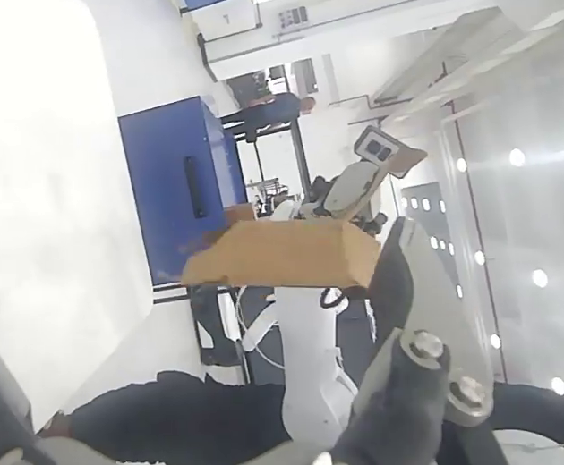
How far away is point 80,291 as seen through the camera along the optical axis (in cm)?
52.6

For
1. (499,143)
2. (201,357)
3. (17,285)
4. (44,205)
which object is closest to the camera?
(17,285)

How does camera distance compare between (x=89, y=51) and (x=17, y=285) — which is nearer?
(x=17, y=285)

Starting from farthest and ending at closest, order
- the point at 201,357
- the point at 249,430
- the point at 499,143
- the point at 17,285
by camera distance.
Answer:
the point at 499,143, the point at 201,357, the point at 249,430, the point at 17,285

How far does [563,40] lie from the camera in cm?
564.8

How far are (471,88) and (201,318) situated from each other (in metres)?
5.922

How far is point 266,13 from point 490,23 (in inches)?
122.19

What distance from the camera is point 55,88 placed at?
1.787 ft

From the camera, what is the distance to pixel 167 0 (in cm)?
490.9

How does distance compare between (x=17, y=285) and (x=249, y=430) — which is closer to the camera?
(x=17, y=285)

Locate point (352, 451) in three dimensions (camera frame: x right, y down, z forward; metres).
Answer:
(0.011, 0.034, 0.072)

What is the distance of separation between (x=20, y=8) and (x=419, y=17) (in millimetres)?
6341

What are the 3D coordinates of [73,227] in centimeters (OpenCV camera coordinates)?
(-27.8, -0.5, 53.8)

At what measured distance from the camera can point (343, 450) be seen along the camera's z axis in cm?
7.2

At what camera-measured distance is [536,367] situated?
664.7cm

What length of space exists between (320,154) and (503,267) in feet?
10.660

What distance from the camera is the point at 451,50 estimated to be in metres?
7.219

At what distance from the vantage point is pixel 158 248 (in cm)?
93.6

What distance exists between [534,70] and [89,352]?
7.032m

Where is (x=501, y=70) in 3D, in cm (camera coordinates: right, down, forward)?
(312.9, -233.9, 666.8)

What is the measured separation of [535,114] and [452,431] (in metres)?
7.134

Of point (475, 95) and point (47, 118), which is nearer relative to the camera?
point (47, 118)

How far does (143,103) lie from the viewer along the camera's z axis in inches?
127.66
